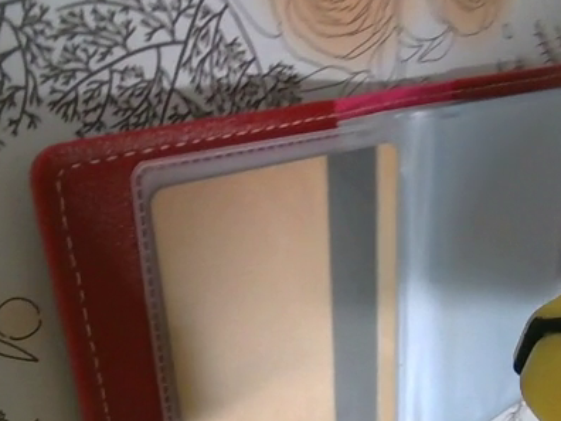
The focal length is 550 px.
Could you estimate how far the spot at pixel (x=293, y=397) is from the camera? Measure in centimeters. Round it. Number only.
11
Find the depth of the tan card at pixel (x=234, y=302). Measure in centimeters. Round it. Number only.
10
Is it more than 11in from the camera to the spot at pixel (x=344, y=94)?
No.
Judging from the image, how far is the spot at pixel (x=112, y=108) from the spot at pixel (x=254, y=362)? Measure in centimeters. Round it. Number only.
5
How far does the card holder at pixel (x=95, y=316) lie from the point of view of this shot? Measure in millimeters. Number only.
89
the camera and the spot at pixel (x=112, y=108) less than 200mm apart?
Yes.
